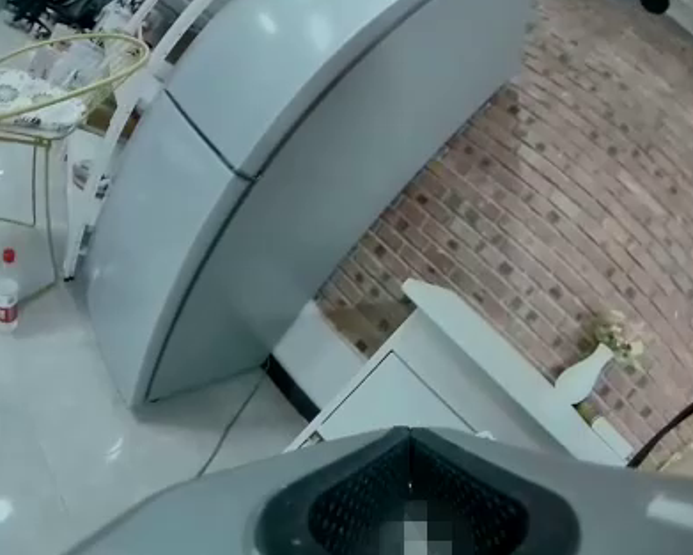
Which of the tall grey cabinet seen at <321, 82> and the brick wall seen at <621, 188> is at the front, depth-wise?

tall grey cabinet

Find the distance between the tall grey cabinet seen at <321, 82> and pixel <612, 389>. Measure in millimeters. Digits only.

1153

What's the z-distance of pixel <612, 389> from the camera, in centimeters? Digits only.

56.9

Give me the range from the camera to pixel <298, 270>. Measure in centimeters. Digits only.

79.1

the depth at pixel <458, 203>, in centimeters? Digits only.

84.9

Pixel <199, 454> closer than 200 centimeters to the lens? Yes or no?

Yes.

